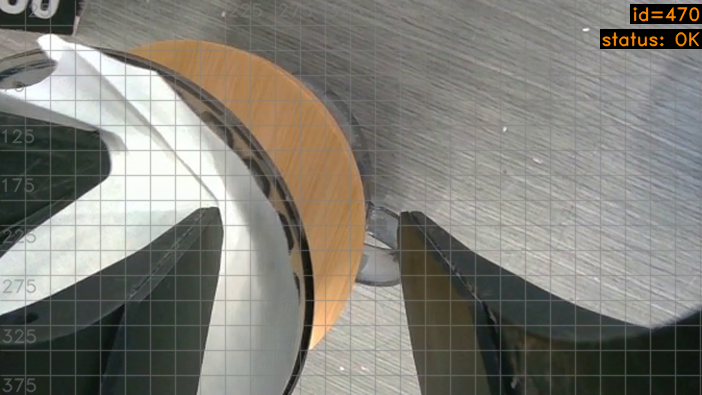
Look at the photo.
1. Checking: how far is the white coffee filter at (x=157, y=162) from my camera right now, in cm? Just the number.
13.5
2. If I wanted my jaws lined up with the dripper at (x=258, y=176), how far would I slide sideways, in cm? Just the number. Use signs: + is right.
-1.0
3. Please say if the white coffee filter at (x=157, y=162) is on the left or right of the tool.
left
